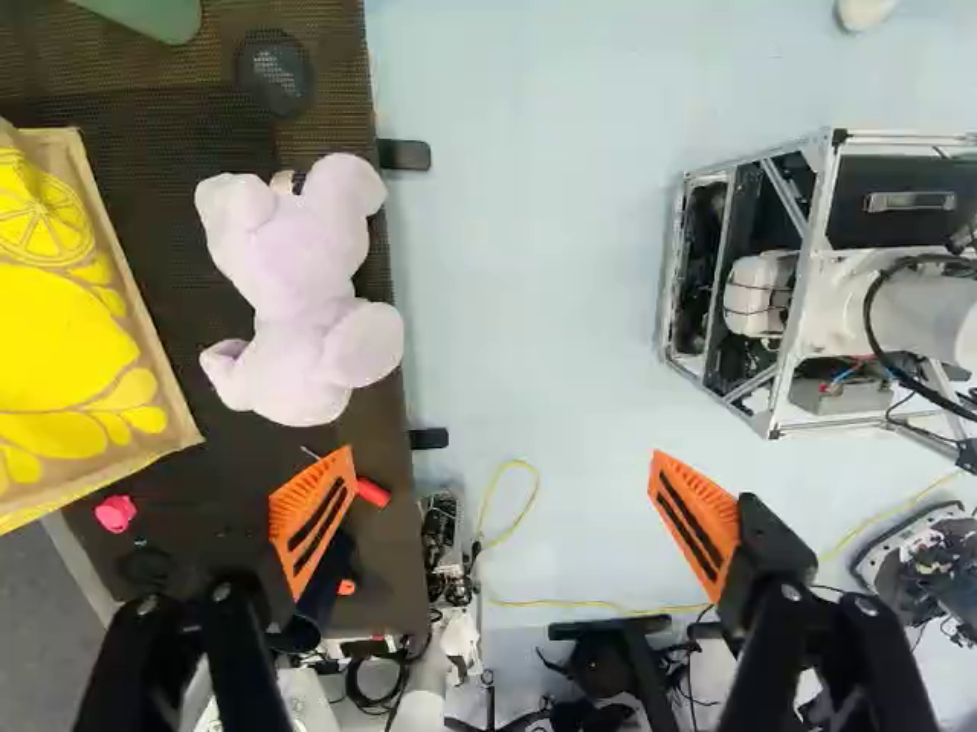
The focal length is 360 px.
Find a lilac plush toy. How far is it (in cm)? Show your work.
Position in the image: (304, 290)
Opposite edges: (280, 177), (312, 426)
Span in the image = √((312 - 280)² + (426 - 177)²) = 251 px
Real span ≈ 26.3 cm
Distance from the camera = focal length × real span / span in the image = 360 × 26.3 / 251 = 37.7 cm
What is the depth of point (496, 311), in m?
1.15
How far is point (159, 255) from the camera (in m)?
0.47
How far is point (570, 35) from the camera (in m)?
0.90
